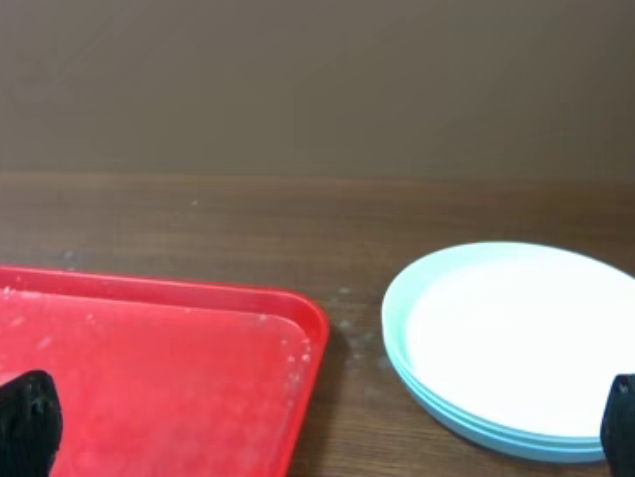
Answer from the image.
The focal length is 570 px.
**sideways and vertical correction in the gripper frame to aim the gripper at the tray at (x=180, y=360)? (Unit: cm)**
Left: 10.2 centimeters, then down: 18.7 centimeters.

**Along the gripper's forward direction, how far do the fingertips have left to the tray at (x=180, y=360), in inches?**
Approx. 8.8 inches.

